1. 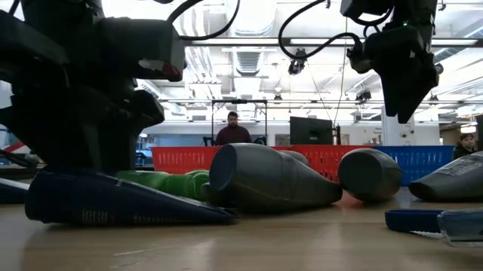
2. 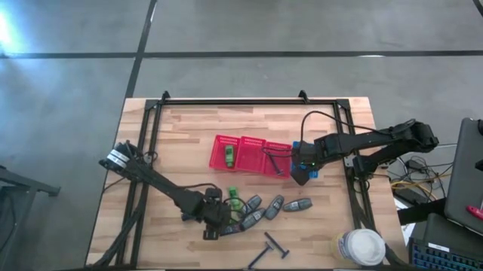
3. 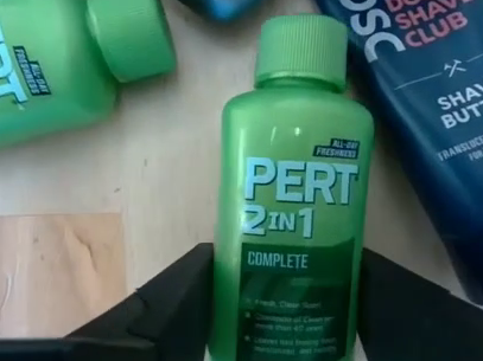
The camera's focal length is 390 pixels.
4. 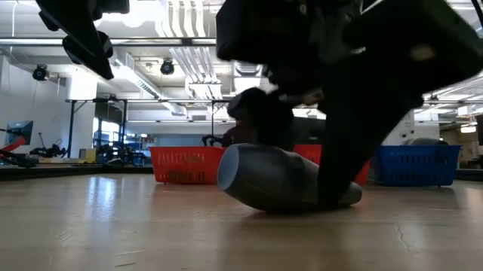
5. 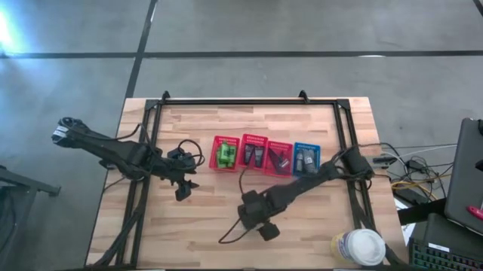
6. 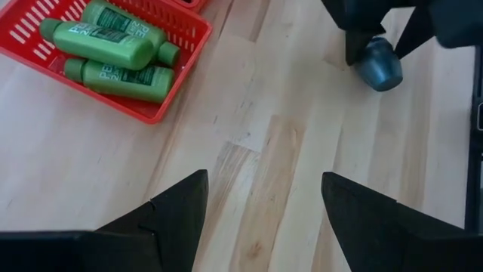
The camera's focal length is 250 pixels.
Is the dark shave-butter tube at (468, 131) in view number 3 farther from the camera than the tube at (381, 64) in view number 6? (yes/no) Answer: no
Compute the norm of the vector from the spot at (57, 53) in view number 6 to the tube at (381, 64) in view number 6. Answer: roughly 35.8 cm
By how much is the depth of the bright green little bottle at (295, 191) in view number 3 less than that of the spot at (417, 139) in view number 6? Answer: 23.5 cm
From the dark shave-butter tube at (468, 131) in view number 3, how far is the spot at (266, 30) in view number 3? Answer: roughly 5.7 cm
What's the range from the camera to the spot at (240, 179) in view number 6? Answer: roughly 26.8 cm
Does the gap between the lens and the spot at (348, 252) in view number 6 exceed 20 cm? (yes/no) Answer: no
